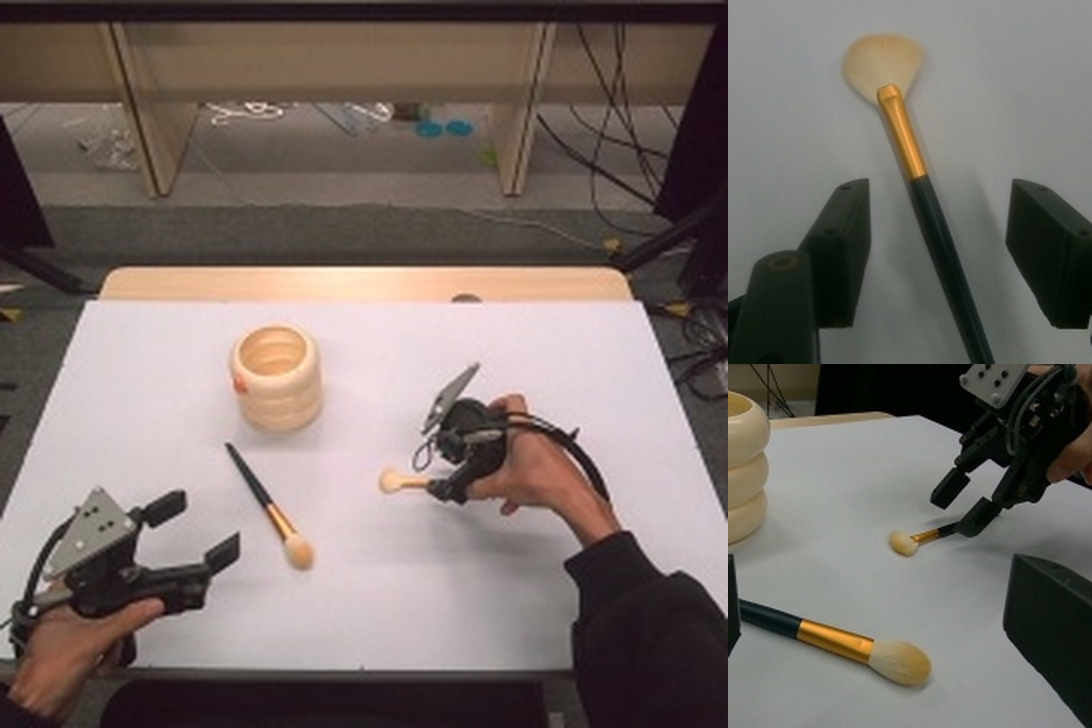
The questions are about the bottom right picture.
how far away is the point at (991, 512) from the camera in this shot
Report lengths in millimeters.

327 mm

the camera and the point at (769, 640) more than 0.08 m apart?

yes

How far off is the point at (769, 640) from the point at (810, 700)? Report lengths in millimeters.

46 mm

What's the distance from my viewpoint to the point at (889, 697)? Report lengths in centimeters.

19.9 cm

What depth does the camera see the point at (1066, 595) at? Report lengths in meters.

0.089 m

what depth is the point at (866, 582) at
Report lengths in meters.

0.273 m

